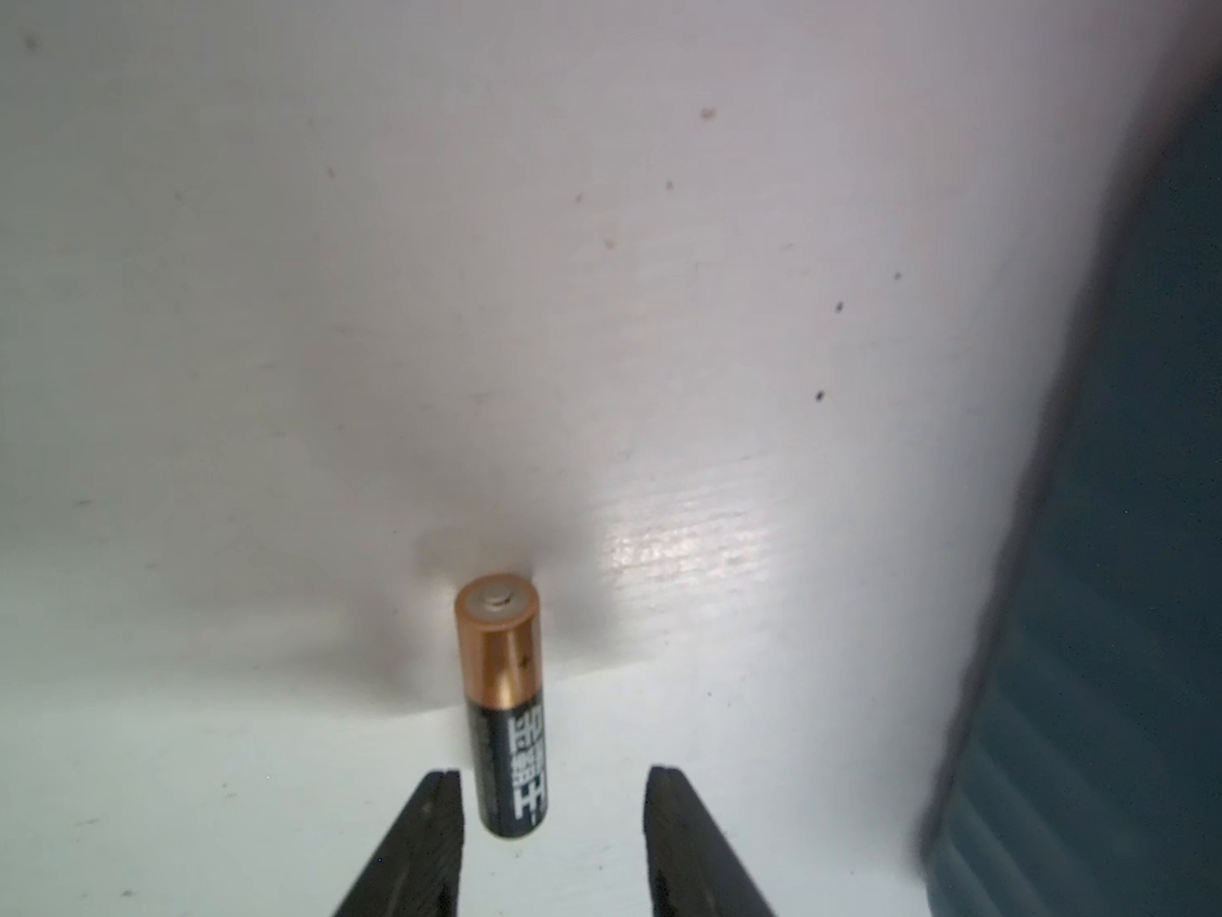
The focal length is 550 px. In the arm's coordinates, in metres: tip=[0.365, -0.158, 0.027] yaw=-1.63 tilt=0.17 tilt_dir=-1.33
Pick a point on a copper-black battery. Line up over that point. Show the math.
Copper-black battery: at (504, 680)
Where the gripper would land: (555, 760)
Error right in the picture ≈ -0.008 m
Error up in the picture ≈ 0.023 m
Picture right, in the arm's axes = (cos(yaw), sin(yaw)) = (cos(-1.63), sin(-1.63)) = (-0.059, -0.998)
Picture up, in the arm's axes = (-sin(yaw), cos(yaw)) = (0.998, -0.059)
Move = error right × picture right + error up × picture up = -0.008 × (-0.059, -0.998) + 0.023 × (0.998, -0.059) = (0.023, 0.007) m
Target = tip + move = (0.365, -0.158) + (0.023, 0.007) = (0.388, -0.151) m
Distance to move = √(0.023² + 0.007²) = 0.024 m
Lined up to begin with (within 0.02 m)? 0.024 ≥ 0.02, so no
